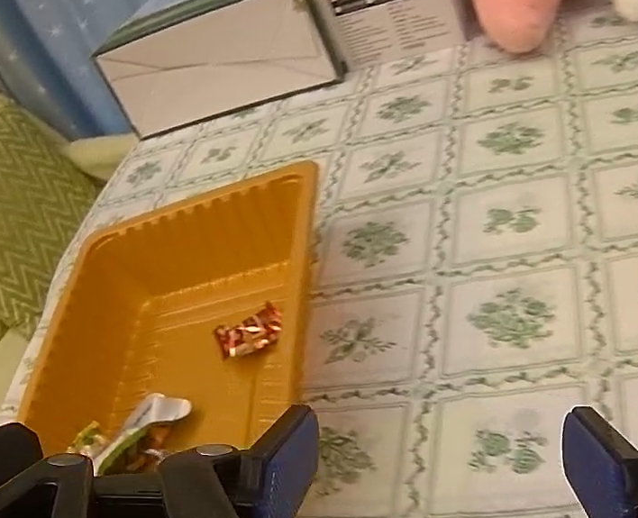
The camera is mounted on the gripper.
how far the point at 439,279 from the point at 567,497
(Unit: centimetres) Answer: That's roughly 18.1 centimetres.
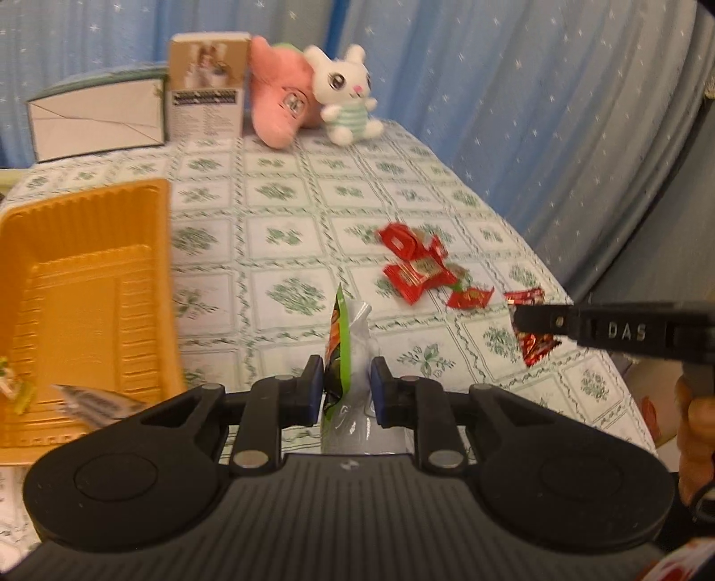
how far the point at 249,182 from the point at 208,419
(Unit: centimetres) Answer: That's roughly 40.4 centimetres.
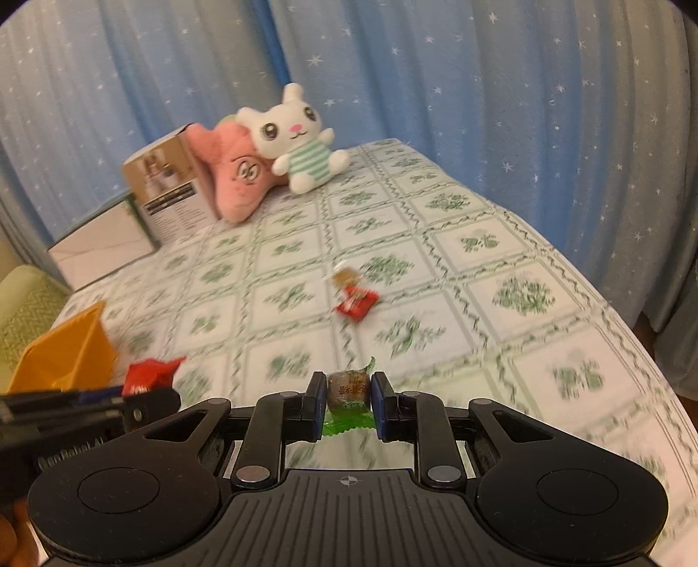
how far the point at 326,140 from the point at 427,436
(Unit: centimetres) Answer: That's roughly 52.6 centimetres.
